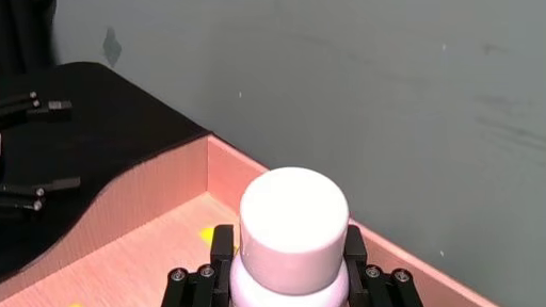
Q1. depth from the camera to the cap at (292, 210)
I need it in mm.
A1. 131 mm or so.

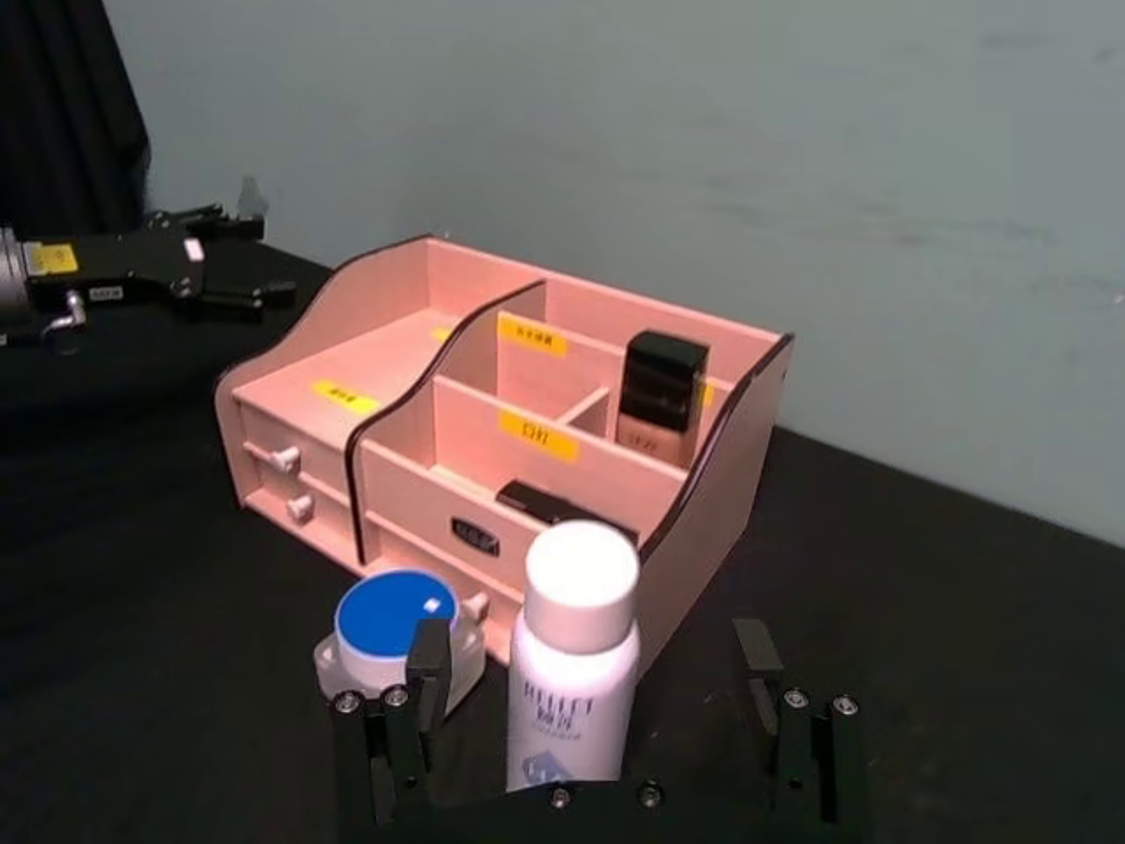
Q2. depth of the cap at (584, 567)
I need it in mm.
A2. 210 mm or so.

